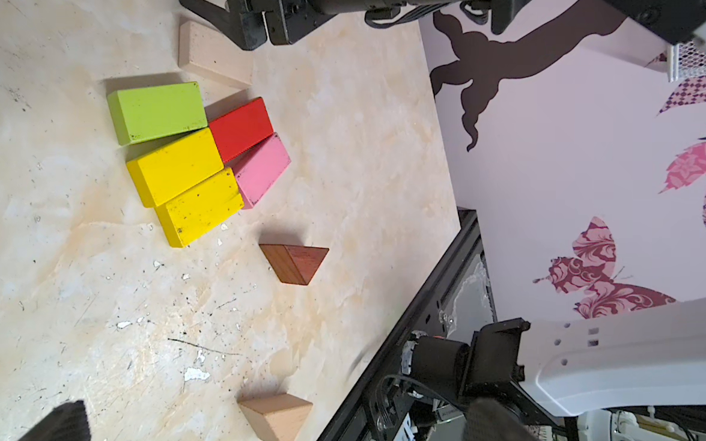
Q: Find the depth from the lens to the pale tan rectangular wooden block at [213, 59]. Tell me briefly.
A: Somewhere near 0.273 m.
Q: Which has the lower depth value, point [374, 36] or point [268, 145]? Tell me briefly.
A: Point [268, 145] is closer.
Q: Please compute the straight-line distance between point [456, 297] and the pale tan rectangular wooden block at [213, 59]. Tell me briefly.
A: Roughly 0.505 m.
